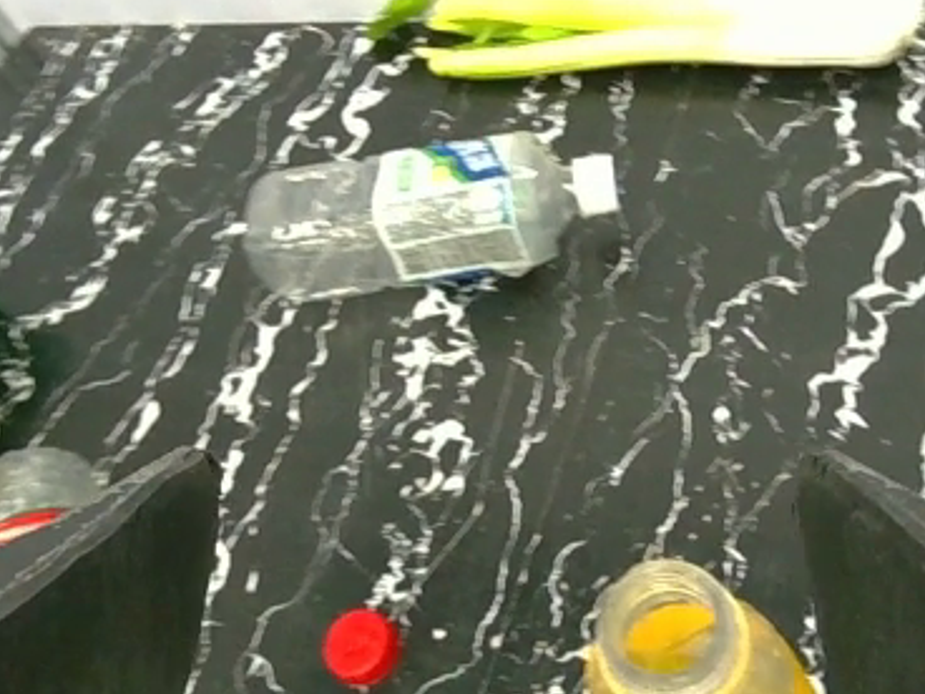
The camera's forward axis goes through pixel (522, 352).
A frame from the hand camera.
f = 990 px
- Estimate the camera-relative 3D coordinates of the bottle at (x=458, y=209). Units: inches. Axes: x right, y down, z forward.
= (-1.3, -2.8, 19.6)
